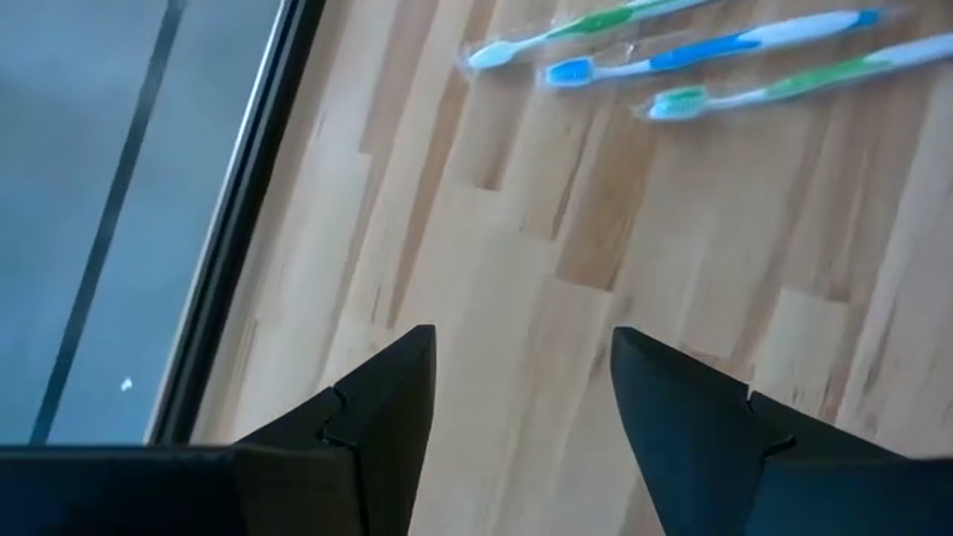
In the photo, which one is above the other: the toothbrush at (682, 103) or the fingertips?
the toothbrush at (682, 103)
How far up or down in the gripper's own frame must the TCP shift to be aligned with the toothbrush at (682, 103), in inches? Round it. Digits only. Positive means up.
2
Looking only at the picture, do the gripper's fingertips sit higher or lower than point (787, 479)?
higher
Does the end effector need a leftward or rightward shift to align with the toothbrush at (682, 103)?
right
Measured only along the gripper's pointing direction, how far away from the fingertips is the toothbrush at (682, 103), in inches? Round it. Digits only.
8
